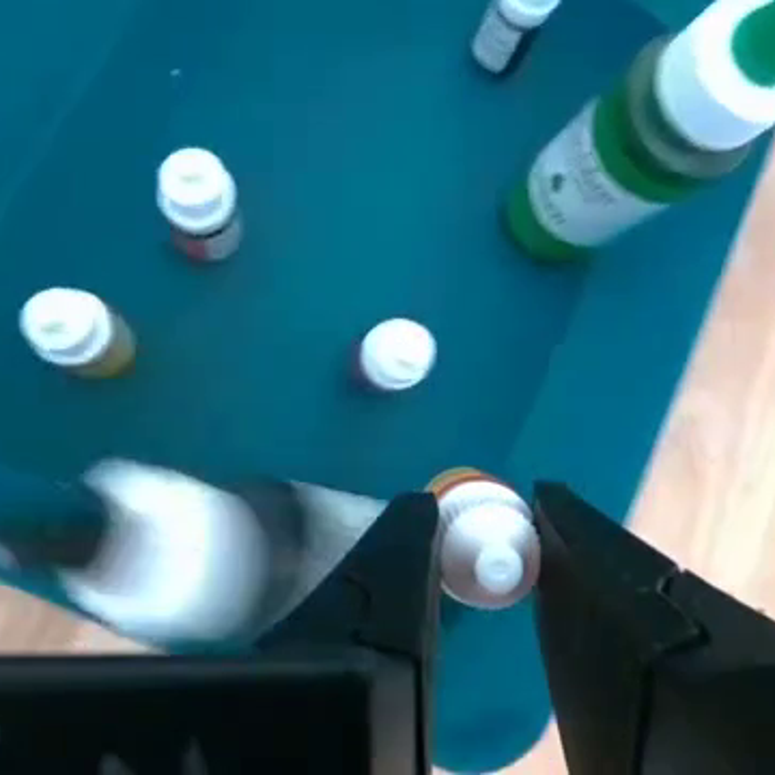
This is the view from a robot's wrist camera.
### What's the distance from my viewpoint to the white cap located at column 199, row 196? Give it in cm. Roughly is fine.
It's roughly 16cm from the lens.

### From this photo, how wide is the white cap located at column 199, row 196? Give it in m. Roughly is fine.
Probably around 0.02m.

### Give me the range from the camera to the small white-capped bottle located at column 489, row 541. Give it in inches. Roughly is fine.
Depth: 4in.

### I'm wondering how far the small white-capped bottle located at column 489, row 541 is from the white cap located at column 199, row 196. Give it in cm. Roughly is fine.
About 11cm.

